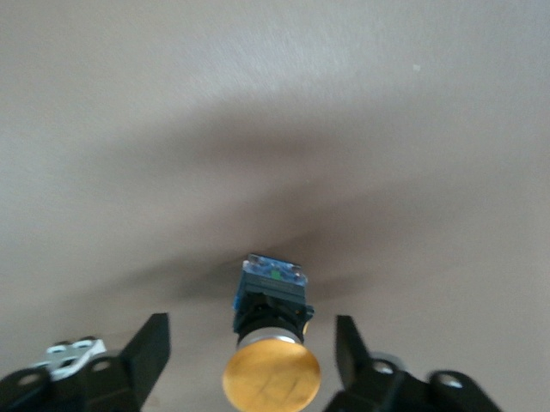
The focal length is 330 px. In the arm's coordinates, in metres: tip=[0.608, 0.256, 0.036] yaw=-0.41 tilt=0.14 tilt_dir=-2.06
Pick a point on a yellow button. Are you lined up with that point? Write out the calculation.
Yellow button: pixel (271, 375)
Where the gripper would land: (255, 328)
Gap right in the picture ~ 0.009 m
Gap up in the picture ~ 0.005 m, ignoring height (the point only appears below the landing spot because of the viewpoint)
Picture right, in the arm's axes = (cos(yaw), sin(yaw)) = (cos(-0.41), sin(-0.41)) = (0.917, -0.399)
Picture up, in the arm's axes = (-sin(yaw), cos(yaw)) = (0.399, 0.917)
Move = gap right * picture right + gap up * picture up = 0.009 * (0.917, -0.399) + 0.005 * (0.399, 0.917) = (0.010, 0.001) m
Target = tip + move = (0.608, 0.256) + (0.010, 0.001) = (0.618, 0.257) m
Distance to move = sqrt(0.010**2 + 0.001**2) = 0.010 m
Lined up (within 0.02 m)? 0.010 < 0.02, so yes
